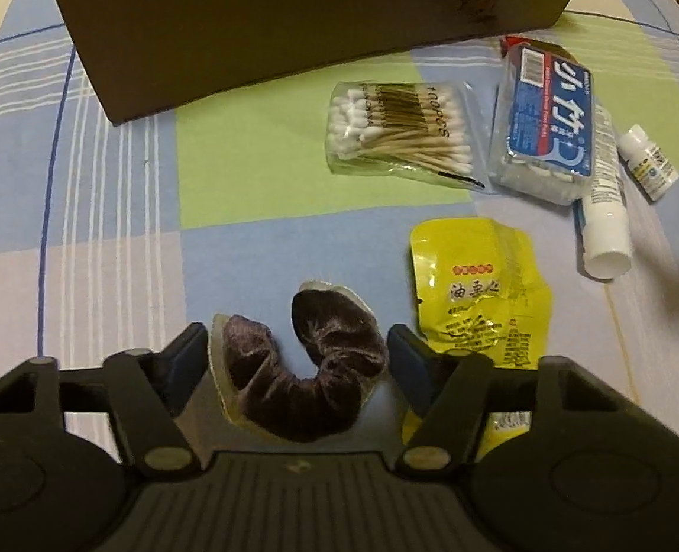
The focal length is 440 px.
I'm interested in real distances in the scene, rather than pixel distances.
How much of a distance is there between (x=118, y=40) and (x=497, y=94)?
22.1cm

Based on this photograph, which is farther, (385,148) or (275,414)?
(385,148)

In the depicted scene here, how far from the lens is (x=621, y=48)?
0.977ft

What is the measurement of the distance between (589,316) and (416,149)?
12.8 centimetres

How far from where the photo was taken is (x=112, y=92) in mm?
182

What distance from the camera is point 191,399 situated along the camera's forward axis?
0.167 meters

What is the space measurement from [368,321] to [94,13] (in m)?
0.164

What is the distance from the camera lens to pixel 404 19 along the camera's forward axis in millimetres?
223

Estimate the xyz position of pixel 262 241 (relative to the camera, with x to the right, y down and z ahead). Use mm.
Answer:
(-35, -15, 198)

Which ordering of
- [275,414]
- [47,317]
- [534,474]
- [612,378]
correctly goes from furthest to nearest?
[612,378] > [47,317] > [275,414] > [534,474]

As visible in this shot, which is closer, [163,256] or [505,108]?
[163,256]

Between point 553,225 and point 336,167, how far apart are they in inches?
4.88

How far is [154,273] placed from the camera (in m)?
0.185

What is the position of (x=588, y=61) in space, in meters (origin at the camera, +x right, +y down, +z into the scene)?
(0.205, -0.162, 0.281)

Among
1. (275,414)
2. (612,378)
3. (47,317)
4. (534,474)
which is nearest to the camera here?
(534,474)

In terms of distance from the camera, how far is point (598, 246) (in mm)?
197

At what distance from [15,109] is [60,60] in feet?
0.145

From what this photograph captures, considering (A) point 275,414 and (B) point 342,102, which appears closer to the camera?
(A) point 275,414

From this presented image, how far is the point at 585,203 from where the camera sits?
0.211 meters

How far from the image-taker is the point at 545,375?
3.50 inches

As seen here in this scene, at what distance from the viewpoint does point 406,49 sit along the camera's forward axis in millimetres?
251

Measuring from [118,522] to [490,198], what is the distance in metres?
0.218

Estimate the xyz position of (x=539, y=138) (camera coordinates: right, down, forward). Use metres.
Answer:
(0.101, -0.065, 0.196)
